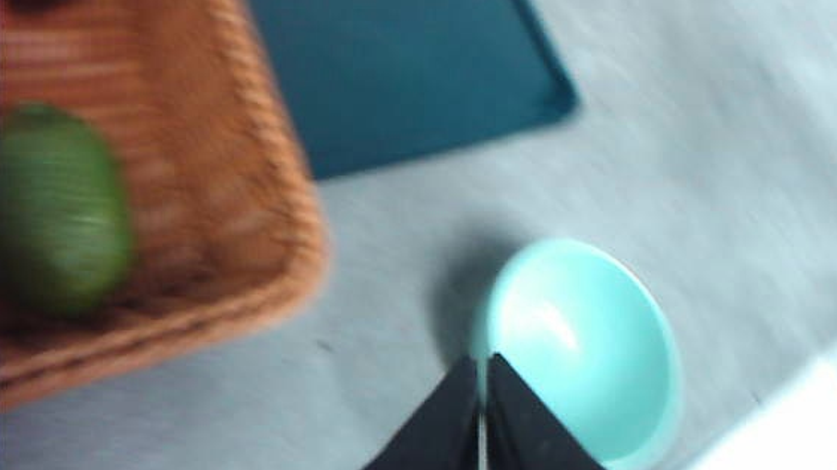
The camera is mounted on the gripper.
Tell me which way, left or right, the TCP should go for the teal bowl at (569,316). Right
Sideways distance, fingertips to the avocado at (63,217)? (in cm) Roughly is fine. Left: 15 centimeters
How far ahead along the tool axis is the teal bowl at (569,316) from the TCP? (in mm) About 266 millimeters
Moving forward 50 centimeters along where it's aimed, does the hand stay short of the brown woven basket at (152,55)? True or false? False
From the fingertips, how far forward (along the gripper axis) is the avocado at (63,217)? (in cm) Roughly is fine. About 12 centimeters
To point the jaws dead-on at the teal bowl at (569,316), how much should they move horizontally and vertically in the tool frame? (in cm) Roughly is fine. Right: 5 centimeters; down: 14 centimeters
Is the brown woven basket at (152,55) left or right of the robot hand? Left
